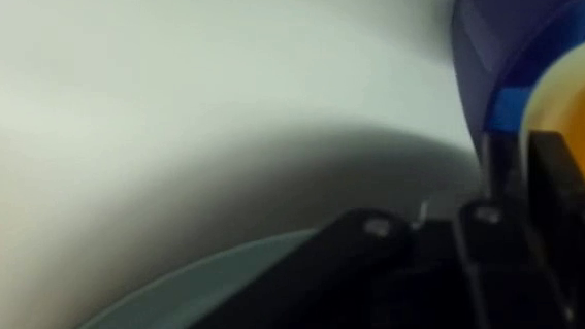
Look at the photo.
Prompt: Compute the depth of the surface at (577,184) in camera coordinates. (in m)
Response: 0.137 m

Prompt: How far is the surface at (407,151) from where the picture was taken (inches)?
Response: 10.1 in

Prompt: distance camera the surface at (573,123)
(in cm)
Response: 17.7 cm

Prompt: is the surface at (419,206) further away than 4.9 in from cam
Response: yes

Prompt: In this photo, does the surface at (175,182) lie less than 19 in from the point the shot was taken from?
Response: yes

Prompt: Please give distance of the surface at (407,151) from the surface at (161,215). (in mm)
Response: 83 mm

